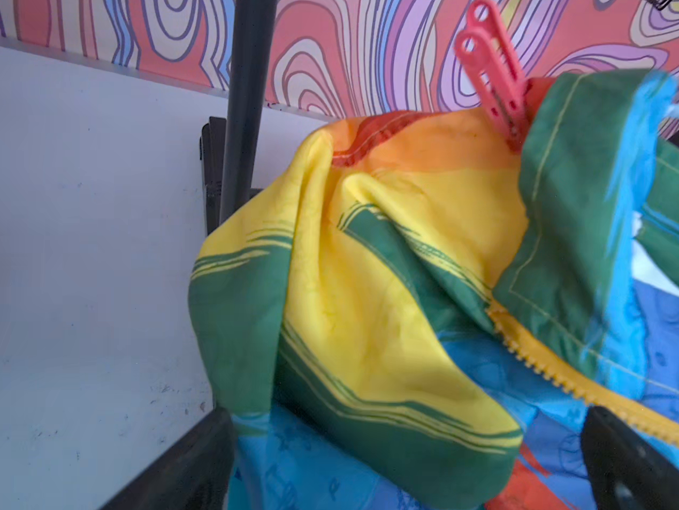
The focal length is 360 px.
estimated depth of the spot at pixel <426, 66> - 591 mm.
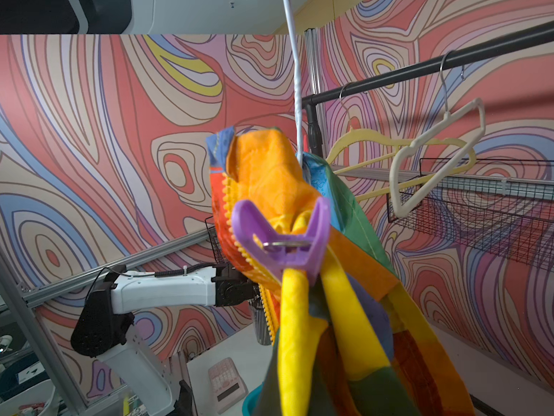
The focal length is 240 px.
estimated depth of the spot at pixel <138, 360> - 492 mm.
